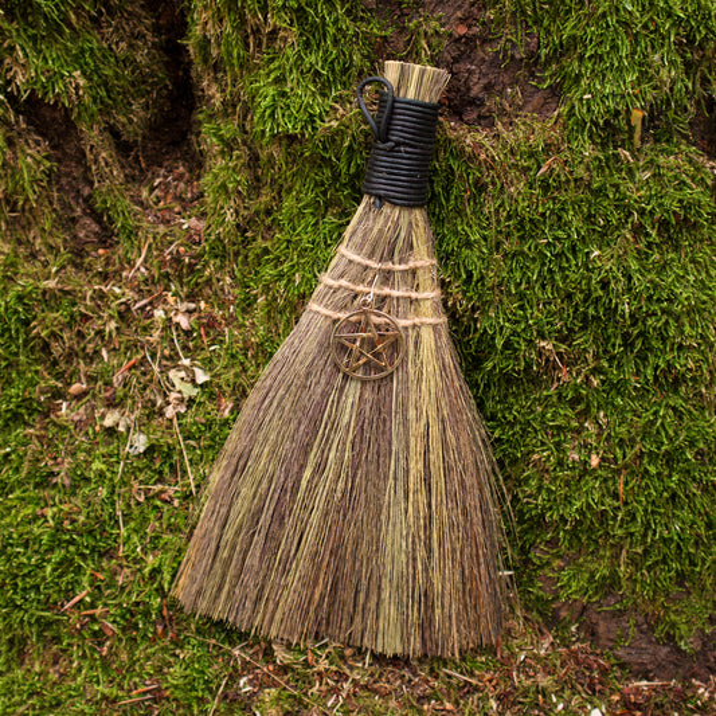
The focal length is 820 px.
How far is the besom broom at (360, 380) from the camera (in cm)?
37.2
